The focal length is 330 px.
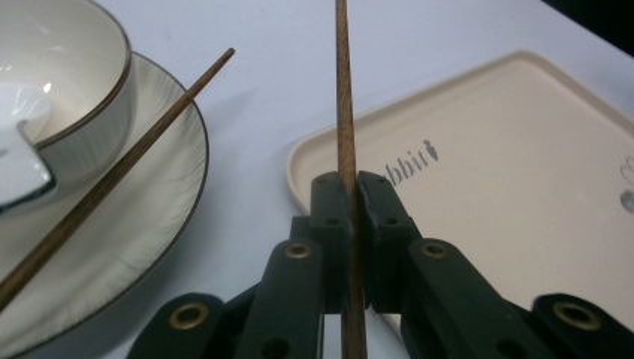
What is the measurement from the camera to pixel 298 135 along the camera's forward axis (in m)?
0.234

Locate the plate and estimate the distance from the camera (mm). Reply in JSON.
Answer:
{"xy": [160, 225], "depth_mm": 159}

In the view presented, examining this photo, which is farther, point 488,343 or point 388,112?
point 388,112

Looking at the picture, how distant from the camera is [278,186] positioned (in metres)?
0.205

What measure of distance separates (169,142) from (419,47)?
0.934 ft

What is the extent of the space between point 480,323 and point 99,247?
0.537 ft

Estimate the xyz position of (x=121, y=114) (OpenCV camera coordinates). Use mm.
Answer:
(-79, -27, 131)

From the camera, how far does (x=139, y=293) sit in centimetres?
15.1

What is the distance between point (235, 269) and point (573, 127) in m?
0.361

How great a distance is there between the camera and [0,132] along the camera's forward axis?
0.098 m

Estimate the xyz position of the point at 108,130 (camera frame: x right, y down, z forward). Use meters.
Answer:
(-0.081, -0.019, 0.126)

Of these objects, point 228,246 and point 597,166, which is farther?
point 597,166

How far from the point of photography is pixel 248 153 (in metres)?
0.214

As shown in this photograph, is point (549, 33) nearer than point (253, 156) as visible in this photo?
No

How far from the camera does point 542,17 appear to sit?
49.8cm

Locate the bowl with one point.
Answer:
(68, 105)

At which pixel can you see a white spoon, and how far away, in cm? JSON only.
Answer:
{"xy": [18, 157], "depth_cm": 8.7}

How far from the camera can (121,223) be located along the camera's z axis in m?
0.161

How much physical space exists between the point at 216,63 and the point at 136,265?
15.0 cm

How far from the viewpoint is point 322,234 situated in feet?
0.260
